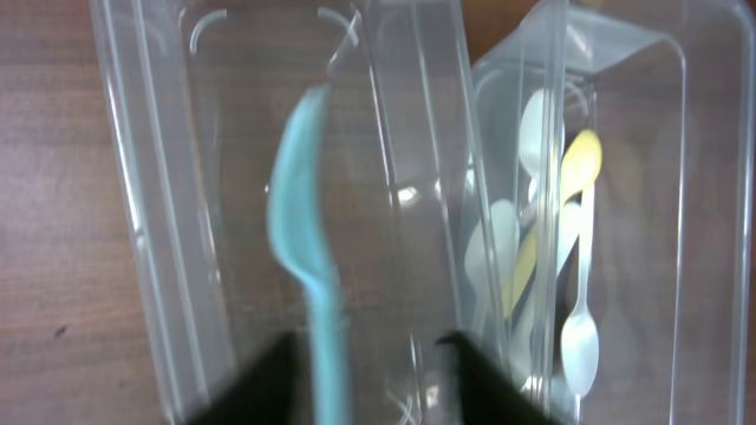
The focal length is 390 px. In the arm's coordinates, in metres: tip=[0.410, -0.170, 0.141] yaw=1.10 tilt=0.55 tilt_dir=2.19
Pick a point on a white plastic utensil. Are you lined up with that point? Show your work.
White plastic utensil: pixel (504, 224)
Where the gripper would land: (310, 273)
Offset right in the image ≈ 0.131 m
Offset up in the image ≈ 0.031 m
Image right, in the arm's axes = (cos(yaw), sin(yaw)) = (cos(1.10), sin(1.10)) = (0.454, 0.891)
Image up, in the arm's axes = (-sin(yaw), cos(yaw)) = (-0.891, 0.454)
Move = offset right * image right + offset up * image up = 0.131 * (0.454, 0.891) + 0.031 * (-0.891, 0.454) = (0.032, 0.131) m
Goal = tip + move = (0.410, -0.170) + (0.032, 0.131) = (0.442, -0.039) m
Length of the move = sqrt(0.032^2 + 0.131^2) = 0.135 m
Lined up (within 0.02 m)? 0.135 >= 0.02, so no
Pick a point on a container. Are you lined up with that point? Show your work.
Container: pixel (633, 98)
Where the gripper would land: (310, 273)
Offset right in the image ≈ 0.262 m
Offset up in the image ≈ 0.137 m
Image right, in the arm's axes = (cos(yaw), sin(yaw)) = (cos(1.10), sin(1.10)) = (0.454, 0.891)
Image up, in the arm's axes = (-sin(yaw), cos(yaw)) = (-0.891, 0.454)
Move = offset right * image right + offset up * image up = 0.262 * (0.454, 0.891) + 0.137 * (-0.891, 0.454) = (-0.003, 0.296) m
Goal = tip + move = (0.410, -0.170) + (-0.003, 0.296) = (0.407, 0.126) m
Length of the move = sqrt((-0.003)^2 + 0.296^2) = 0.296 m
Lined up (within 0.02 m)? 0.296 >= 0.02, so no
